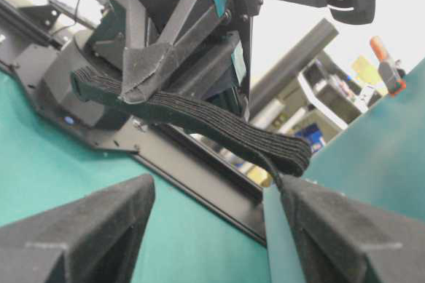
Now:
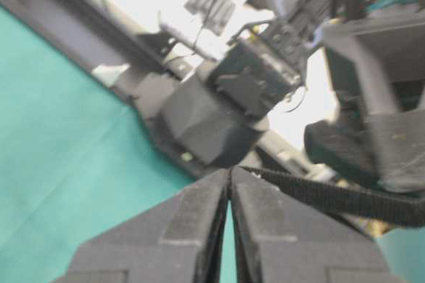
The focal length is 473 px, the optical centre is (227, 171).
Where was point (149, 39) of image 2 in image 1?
[32, 11]
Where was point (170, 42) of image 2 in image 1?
[53, 13]
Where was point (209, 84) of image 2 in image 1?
[87, 50]
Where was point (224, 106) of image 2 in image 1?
[102, 70]
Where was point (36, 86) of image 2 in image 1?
out of view
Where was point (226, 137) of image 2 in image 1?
hidden
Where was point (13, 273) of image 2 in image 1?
out of view
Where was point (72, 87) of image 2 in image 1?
out of view
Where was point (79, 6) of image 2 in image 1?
out of view
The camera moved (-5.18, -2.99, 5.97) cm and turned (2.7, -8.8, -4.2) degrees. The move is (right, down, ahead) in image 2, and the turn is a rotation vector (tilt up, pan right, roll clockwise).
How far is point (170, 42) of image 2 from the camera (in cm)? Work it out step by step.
Same point in image 1: (53, 13)
Lens distortion: small
Without the rotation = (53, 13) rotated by (-2.7, 8.8, 4.2) degrees = (144, 34)
Parallax in x = 144 - 170 = -26 px
Pixels from centre = 144 - 227 = -83 px
Depth = (focal length · move right - pixels from centre · move ahead) / parallax = (473 · (-5.18) - (-83) · 5.97) / (-26) = (-2450.14 - (-495.51)) / (-26) = -1954.63 / (-26) = 75.2 cm
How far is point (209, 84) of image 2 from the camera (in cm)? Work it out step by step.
Same point in image 1: (87, 50)
Lens distortion: small
Without the rotation = (87, 50) rotated by (-2.7, 8.8, 4.2) degrees = (172, 70)
Parallax in x = 172 - 209 = -37 px
Pixels from centre = 172 - 227 = -55 px
Depth = (focal length · move right - pixels from centre · move ahead) / parallax = (473 · (-5.18) - (-55) · 5.97) / (-37) = (-2450.14 - (-328.35)) / (-37) = -2121.79 / (-37) = 57.3 cm
